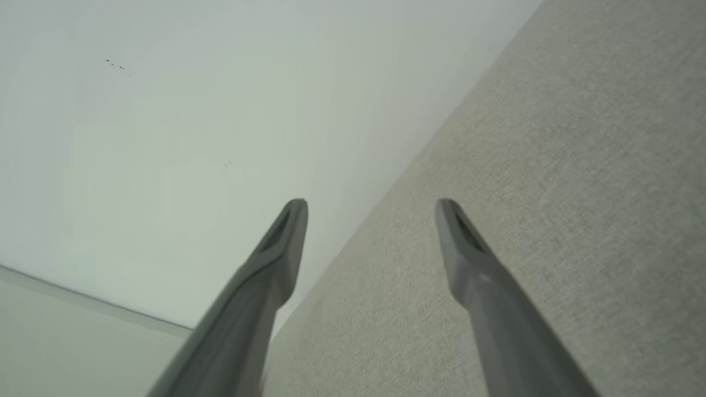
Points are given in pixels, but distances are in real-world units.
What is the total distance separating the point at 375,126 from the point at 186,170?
1.400 feet

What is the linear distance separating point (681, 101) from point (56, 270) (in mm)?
1313

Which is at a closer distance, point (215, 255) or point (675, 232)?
point (675, 232)

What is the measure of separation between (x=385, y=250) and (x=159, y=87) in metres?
0.55

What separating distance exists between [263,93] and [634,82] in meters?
0.56

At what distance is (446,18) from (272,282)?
567 millimetres

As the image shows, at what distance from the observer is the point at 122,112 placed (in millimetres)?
651

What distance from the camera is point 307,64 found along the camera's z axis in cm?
57.5

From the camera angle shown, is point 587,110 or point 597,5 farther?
point 597,5

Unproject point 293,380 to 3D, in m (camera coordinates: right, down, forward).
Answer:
(-0.083, 0.251, 0.452)

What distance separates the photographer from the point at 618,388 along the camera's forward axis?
131mm

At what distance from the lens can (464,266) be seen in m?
0.08

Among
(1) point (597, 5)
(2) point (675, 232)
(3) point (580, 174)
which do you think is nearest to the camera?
(2) point (675, 232)

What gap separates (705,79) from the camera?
14.6 centimetres

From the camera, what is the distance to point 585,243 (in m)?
0.17

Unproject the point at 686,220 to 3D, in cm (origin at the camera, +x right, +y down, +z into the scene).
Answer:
(15.0, 1.0, 13.2)

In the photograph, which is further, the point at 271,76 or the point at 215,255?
the point at 215,255

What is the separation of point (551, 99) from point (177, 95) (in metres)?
0.64

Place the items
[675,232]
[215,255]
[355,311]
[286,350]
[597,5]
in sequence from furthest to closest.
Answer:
[215,255] → [286,350] → [355,311] → [597,5] → [675,232]

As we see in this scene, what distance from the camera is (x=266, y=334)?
0.08m

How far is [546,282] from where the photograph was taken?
0.18 meters

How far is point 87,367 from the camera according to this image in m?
0.86

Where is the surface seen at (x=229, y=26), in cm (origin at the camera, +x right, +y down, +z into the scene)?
(-21.2, -29.6, 54.9)
